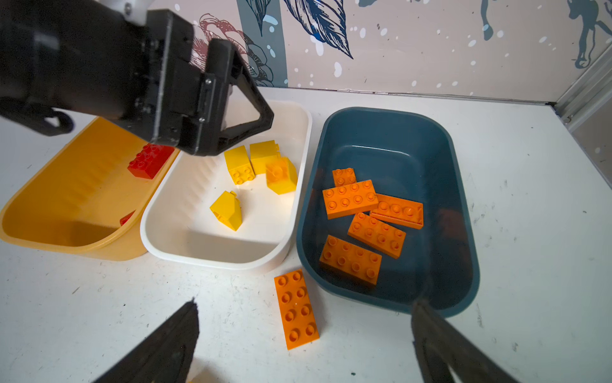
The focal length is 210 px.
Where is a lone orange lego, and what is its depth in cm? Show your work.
Pixel: (296, 309)
Edges: (280, 313), (311, 305)
Span in the image = √((311 − 280)² + (313 − 305)²) = 32 px
Actual span ≈ 3.1 cm
Distance from the camera = focal length × actual span ÷ span in the image = 210 × 3.1 ÷ 32 = 20.3 cm
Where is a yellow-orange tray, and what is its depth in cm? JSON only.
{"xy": [66, 199], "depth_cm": 29.0}
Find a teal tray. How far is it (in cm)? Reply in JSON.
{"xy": [440, 191], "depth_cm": 26.5}
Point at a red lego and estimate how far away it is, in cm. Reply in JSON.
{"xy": [151, 161], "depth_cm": 33.0}
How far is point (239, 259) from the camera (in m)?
0.262
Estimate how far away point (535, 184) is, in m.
0.308
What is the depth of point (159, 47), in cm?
12.0
